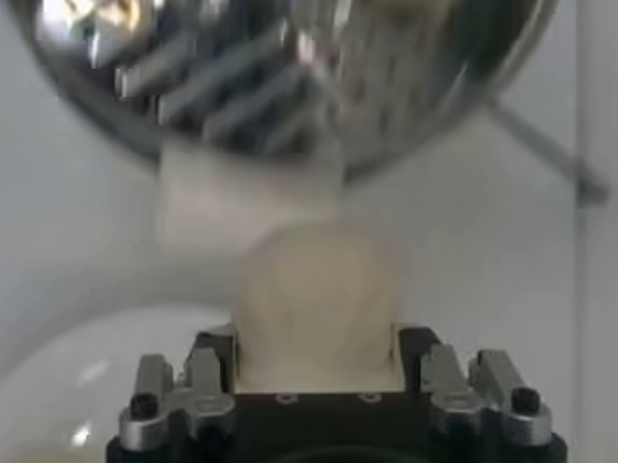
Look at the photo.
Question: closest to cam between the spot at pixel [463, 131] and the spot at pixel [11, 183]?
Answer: The spot at pixel [11, 183] is closest.

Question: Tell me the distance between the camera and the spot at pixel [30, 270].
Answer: About 43.0 cm from the camera.

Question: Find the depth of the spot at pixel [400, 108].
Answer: Maybe 34.6 cm.

